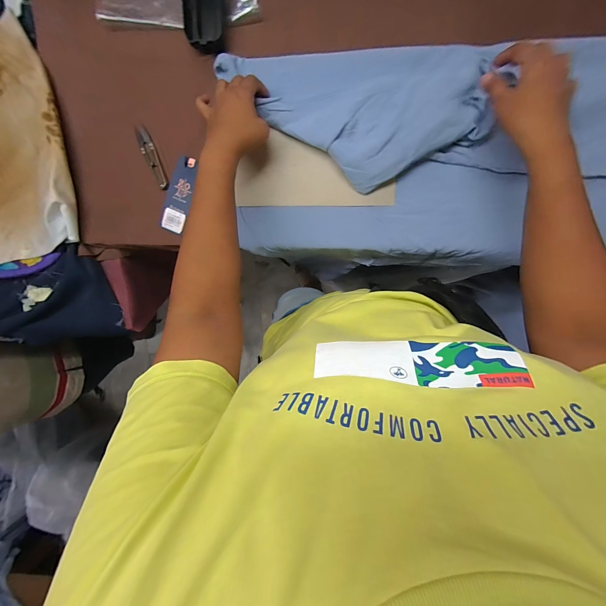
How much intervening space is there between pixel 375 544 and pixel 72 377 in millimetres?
1041

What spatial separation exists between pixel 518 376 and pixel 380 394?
0.098 m

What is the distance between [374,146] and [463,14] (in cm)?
33.5

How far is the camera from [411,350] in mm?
217

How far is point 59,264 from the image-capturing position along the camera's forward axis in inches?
19.59

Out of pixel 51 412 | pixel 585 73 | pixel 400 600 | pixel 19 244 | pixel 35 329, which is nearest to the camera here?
pixel 400 600

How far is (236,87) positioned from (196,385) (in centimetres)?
37.1

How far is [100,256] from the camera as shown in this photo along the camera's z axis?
1.627 feet

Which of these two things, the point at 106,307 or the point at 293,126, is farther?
the point at 106,307

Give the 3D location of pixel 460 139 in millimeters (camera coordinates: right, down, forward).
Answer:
(228, -236, 395)

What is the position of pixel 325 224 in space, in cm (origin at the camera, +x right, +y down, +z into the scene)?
(3.7, -12.9, 45.2)

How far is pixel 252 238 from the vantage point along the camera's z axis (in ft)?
1.486

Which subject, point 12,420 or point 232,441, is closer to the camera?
point 232,441

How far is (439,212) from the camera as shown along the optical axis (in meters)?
0.431

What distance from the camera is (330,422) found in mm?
169

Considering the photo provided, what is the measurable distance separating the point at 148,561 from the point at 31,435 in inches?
80.14

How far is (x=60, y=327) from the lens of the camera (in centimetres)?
57.9

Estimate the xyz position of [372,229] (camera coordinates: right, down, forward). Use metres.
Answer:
(0.113, -0.118, 0.442)

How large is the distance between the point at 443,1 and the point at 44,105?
67.7 centimetres

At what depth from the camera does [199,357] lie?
0.238 m

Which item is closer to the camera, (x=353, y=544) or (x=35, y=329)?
(x=353, y=544)

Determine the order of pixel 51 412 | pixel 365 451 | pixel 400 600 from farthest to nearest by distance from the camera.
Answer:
pixel 51 412 → pixel 365 451 → pixel 400 600

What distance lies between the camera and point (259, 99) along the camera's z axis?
0.406m
